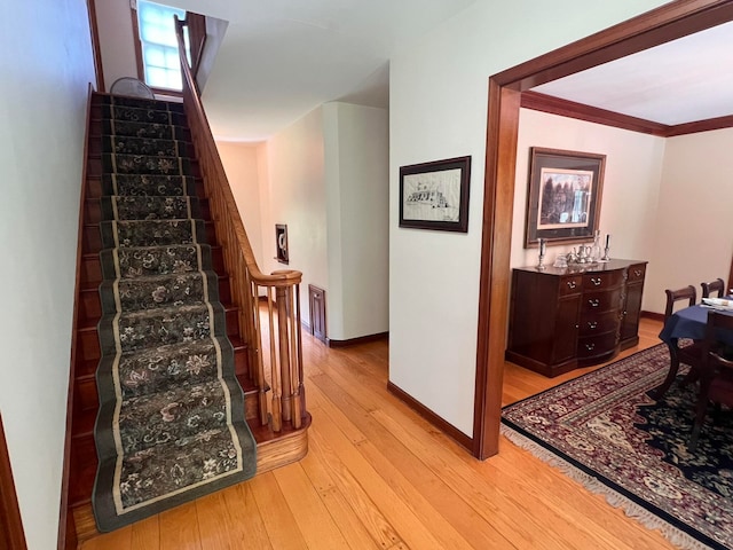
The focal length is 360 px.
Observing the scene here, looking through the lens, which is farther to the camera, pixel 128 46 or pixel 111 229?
pixel 128 46

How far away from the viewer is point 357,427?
7.98 ft

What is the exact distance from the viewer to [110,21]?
4.58m

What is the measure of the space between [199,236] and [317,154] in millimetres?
1511

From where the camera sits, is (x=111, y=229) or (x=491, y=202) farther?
(x=111, y=229)

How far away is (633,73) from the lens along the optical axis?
102 inches

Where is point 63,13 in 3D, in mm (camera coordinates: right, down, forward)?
(-2165, -1870, 2568)

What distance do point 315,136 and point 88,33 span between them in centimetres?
269

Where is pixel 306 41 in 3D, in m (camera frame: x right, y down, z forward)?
(-0.37, -1.43, 2.21)

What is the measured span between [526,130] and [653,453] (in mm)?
2593

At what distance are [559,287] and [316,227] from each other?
2.44 m

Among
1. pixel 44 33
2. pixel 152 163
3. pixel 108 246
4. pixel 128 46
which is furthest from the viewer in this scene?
pixel 128 46

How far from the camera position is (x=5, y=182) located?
1.18 m

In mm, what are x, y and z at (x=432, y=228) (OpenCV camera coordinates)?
(421, -296, 2297)

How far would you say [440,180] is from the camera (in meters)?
2.19

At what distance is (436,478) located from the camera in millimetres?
1966

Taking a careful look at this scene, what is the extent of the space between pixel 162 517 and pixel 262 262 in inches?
176

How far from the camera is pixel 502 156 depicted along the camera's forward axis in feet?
6.02

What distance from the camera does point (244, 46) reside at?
2271mm

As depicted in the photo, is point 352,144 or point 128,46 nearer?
point 352,144

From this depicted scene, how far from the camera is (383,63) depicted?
8.42 ft

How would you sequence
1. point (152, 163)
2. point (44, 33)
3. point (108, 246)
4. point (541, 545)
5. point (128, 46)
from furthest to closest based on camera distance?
point (128, 46), point (152, 163), point (108, 246), point (44, 33), point (541, 545)

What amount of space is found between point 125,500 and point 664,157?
6004 millimetres
